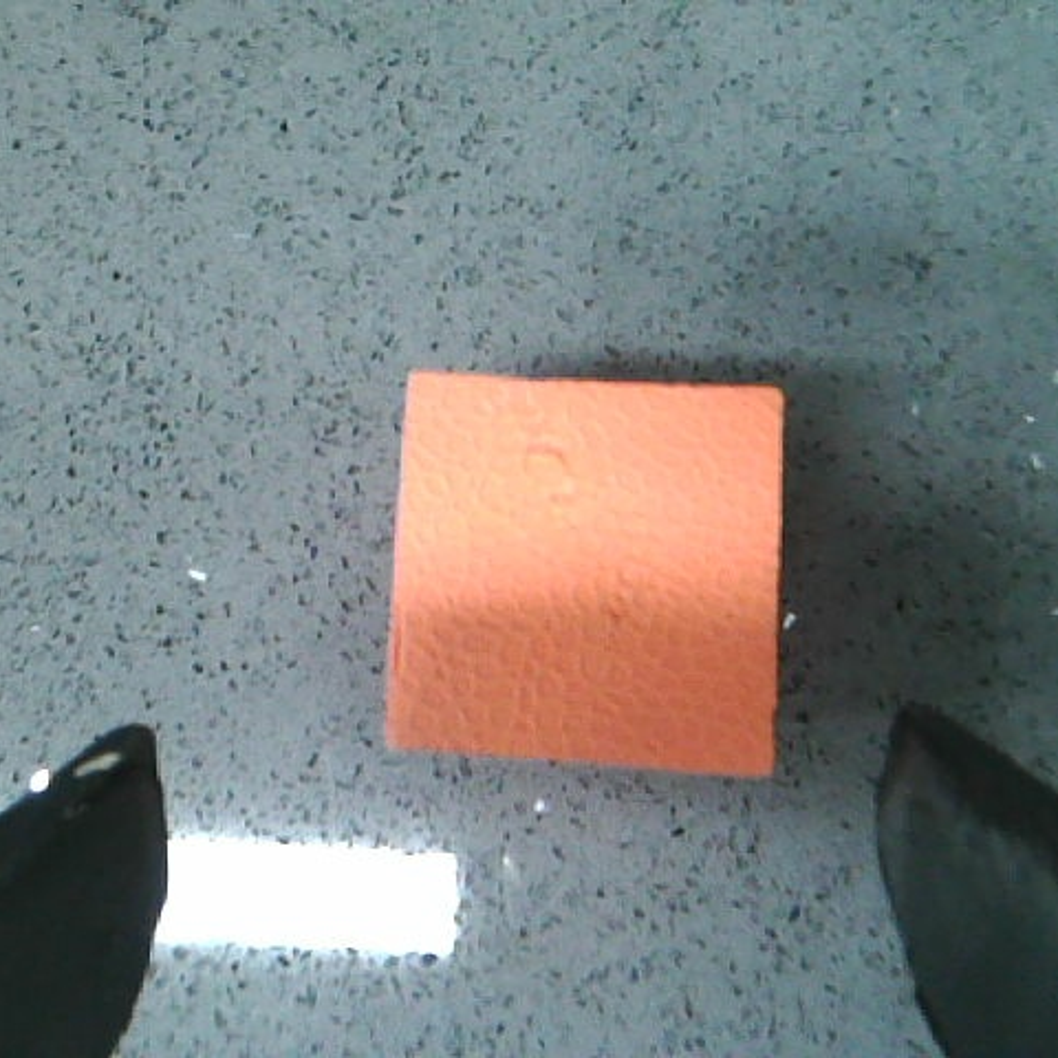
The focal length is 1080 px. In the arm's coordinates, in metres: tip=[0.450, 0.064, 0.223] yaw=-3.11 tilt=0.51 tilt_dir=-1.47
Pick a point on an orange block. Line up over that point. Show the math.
Orange block: at (587, 534)
Going straight down, the gripper lands at: (558, 762)
Error right in the picture ≈ 0.005 m
Error up in the picture ≈ 0.035 m
Picture right, in the arm's axes = (cos(yaw), sin(yaw)) = (cos(-3.11), sin(-3.11)) = (-1.000, -0.032)
Picture up, in the arm's axes = (-sin(yaw), cos(yaw)) = (0.032, -1.000)
Move = error right × picture right + error up × picture up = 0.005 × (-1.000, -0.032) + 0.035 × (0.032, -1.000) = (-0.004, -0.035) m
Goal = tip + move = (0.450, 0.064) + (-0.004, -0.035) = (0.446, 0.029) m
Length of the move = √((-0.004)² + (-0.035)²) = 0.035 m
Lined up before moving (within 0.02 m)? 0.035 ≥ 0.02, so no
